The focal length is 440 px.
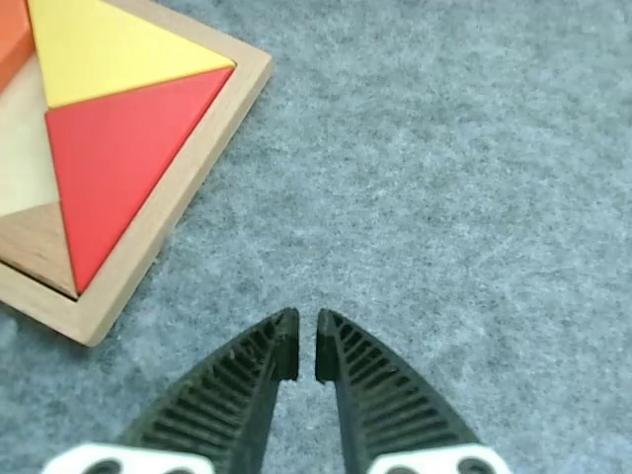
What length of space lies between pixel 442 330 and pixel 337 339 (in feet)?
0.187

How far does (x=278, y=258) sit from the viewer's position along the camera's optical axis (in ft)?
0.512

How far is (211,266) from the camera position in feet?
0.504

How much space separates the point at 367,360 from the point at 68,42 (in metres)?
0.159

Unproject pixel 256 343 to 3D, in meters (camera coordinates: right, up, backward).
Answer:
(-0.017, -0.026, -0.108)

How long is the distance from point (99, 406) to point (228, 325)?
0.045 metres

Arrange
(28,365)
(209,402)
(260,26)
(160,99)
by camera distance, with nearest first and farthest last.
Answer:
(209,402) < (28,365) < (160,99) < (260,26)

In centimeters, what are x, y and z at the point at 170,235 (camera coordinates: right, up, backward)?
(-5.4, 0.1, -15.4)

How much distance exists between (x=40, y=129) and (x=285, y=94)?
91mm

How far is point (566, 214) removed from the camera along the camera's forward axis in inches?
6.58

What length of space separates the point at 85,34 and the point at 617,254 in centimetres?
21.4

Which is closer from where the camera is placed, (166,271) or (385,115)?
(166,271)

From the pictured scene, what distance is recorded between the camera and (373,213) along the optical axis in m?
0.163

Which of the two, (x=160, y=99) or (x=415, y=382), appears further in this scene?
(x=160, y=99)

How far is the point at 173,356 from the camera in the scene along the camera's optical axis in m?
0.144

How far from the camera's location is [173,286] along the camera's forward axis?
15.1 cm

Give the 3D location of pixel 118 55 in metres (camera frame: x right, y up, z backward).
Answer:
(-0.078, 0.067, -0.165)

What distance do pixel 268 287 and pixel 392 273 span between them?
4.4 centimetres

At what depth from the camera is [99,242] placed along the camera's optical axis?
0.472 ft

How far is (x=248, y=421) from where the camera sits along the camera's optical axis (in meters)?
0.085

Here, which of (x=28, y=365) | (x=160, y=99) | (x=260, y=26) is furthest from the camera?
(x=260, y=26)

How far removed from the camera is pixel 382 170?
16.9cm

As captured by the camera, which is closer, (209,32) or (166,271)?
(166,271)
